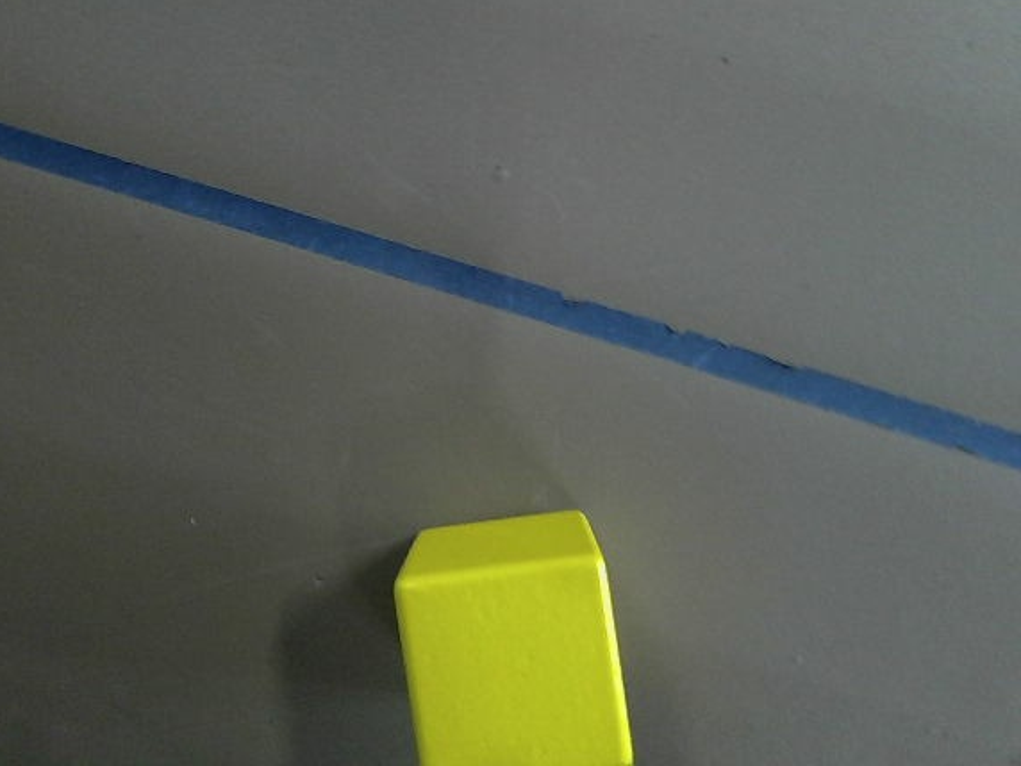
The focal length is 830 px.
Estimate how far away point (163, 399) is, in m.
0.246
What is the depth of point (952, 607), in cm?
23.5
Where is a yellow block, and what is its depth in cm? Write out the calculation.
Location: (511, 657)
Endpoints: (405, 664), (615, 634)
Size in the image = √((615 − 405)² + (664 − 634)²) = 212 px
Actual size ≈ 4.9 cm
Distance from the camera = focal length × actual size / size in the image = 830 × 4.9 / 212 = 19.2 cm
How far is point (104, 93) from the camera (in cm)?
24.6
